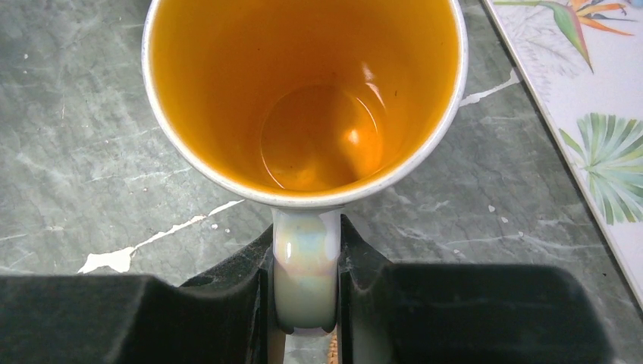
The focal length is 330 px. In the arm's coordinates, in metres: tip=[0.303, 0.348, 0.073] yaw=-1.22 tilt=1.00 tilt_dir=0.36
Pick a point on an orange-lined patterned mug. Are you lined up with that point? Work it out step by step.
Orange-lined patterned mug: at (304, 90)
Spot straight below the gripper: (314, 221)
Gap right in the picture ~ -0.007 m
Gap up in the picture ~ 0.069 m
Picture right, in the arm's axes = (cos(yaw), sin(yaw)) = (cos(-1.22), sin(-1.22)) = (0.344, -0.939)
Picture up, in the arm's axes = (-sin(yaw), cos(yaw)) = (0.939, 0.344)
Move = gap right * picture right + gap up * picture up = -0.007 * (0.344, -0.939) + 0.069 * (0.939, 0.344) = (0.062, 0.030) m
Target = tip + move = (0.303, 0.348) + (0.062, 0.030) = (0.365, 0.378) m
Distance to move = sqrt(0.062**2 + 0.030**2) = 0.069 m
Lined up (within 0.02 m)? 0.069 >= 0.02, so no
